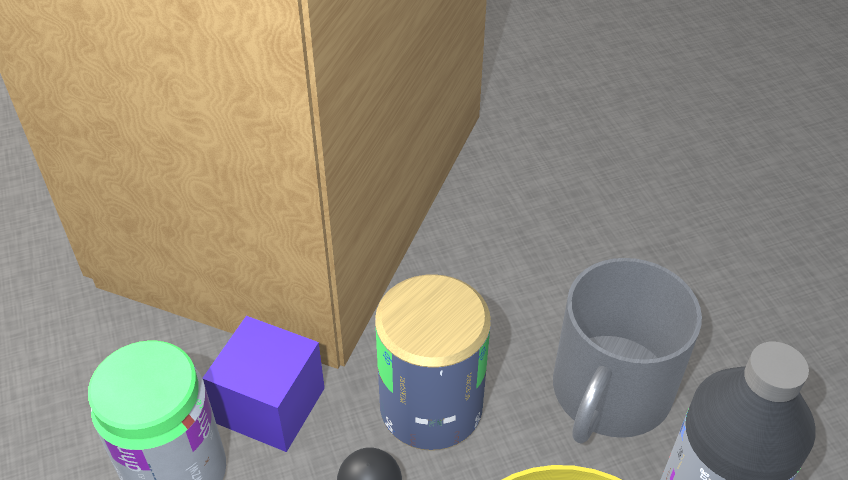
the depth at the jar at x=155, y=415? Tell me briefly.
Approximately 21.7 in.
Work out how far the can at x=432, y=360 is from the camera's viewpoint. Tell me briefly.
Estimated at 22.9 in.
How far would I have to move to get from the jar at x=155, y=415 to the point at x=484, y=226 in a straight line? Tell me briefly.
Roughly 13.7 in.
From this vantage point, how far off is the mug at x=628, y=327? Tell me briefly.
28.1 in or so.
